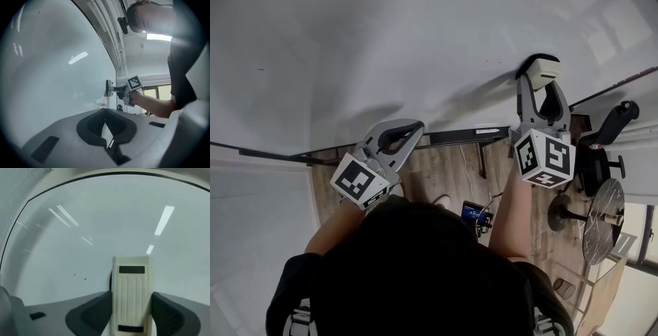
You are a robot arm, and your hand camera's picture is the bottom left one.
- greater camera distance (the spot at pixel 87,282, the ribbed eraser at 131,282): The spot at pixel 87,282
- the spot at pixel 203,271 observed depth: 77 mm
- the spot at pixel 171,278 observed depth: 100 mm
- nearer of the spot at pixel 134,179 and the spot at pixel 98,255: The spot at pixel 98,255
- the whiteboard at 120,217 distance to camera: 166 mm
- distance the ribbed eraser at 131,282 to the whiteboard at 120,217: 134 mm
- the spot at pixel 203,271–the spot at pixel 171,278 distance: 73 mm
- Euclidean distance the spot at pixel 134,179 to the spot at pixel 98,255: 260 mm
